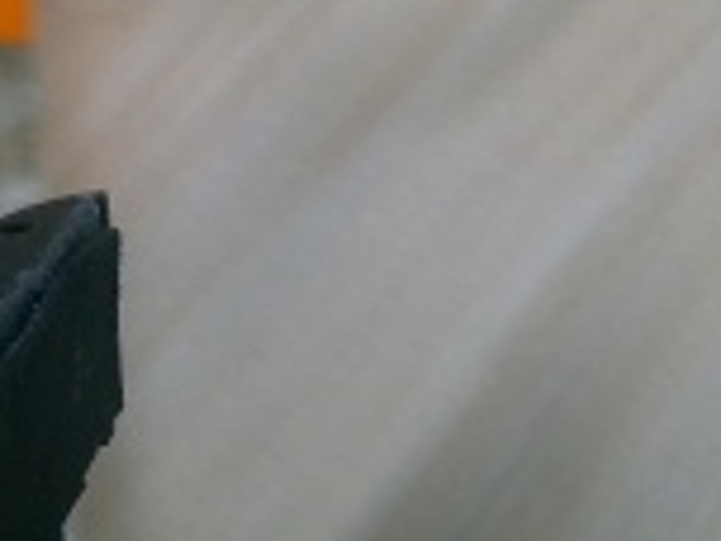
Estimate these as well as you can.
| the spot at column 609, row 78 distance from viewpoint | 18.9 centimetres |
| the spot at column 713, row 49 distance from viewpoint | 19.1 centimetres |
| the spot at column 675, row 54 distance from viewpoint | 19.1 centimetres |
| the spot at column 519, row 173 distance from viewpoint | 18.1 centimetres |
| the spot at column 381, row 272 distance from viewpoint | 17.3 centimetres |
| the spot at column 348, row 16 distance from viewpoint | 19.4 centimetres |
